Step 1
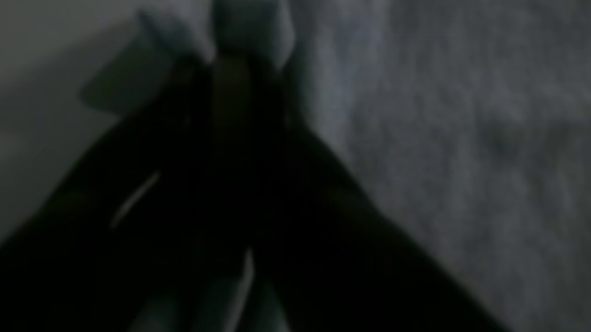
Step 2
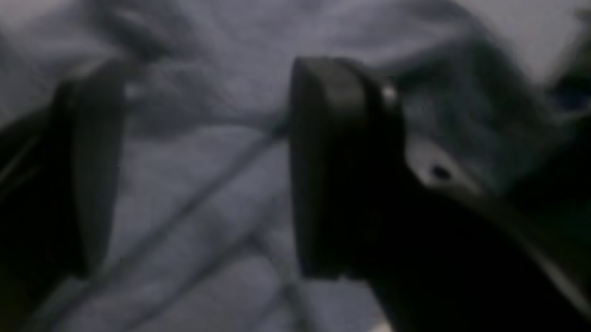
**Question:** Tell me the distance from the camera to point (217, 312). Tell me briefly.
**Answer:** The depth of point (217, 312) is 8.9 inches.

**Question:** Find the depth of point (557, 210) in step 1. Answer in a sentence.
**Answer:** Point (557, 210) in step 1 lies at roughly 5.6 inches from the camera.

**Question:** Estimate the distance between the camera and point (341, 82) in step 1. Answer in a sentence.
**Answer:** The estimated depth of point (341, 82) in step 1 from the camera is 4.7 inches.

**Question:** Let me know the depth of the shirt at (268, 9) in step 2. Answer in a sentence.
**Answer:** The range from the camera to the shirt at (268, 9) in step 2 is 10.8 inches.

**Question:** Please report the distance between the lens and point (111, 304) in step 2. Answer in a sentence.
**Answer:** The distance from the camera to point (111, 304) in step 2 comes out to 8.0 inches.

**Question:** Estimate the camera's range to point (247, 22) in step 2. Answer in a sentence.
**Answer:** From where the picture was taken, point (247, 22) in step 2 is about 10.4 inches away.

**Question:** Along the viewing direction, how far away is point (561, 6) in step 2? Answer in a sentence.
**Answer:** The range from the camera to point (561, 6) in step 2 is 16.5 inches.

